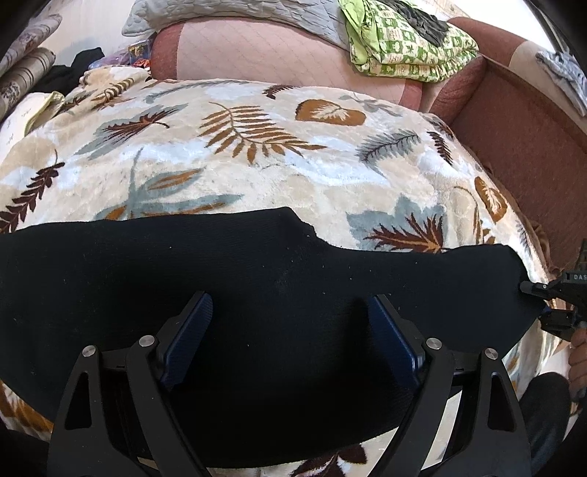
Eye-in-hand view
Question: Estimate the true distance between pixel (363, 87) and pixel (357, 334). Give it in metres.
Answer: 0.619

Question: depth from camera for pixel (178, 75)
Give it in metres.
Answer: 0.405

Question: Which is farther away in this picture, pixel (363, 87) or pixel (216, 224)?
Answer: pixel (363, 87)

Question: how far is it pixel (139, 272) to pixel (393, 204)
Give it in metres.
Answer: 0.231

